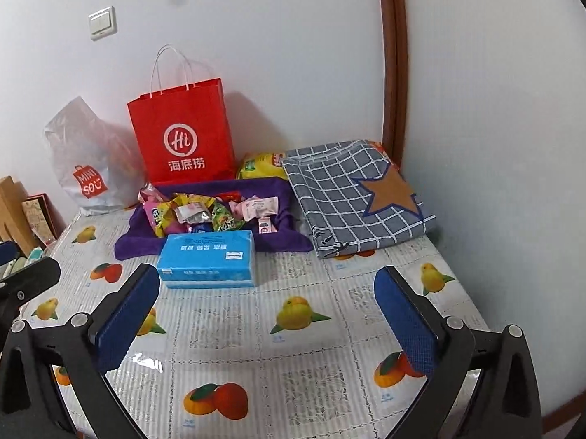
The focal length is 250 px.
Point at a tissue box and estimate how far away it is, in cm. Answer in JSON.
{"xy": [219, 260], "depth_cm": 37.2}
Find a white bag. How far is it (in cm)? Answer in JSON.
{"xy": [100, 172], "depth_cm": 53.7}
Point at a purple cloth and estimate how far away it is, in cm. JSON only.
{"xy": [139, 241], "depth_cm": 45.5}
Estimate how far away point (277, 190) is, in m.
0.578
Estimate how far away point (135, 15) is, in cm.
48.4
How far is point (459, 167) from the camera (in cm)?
44.5
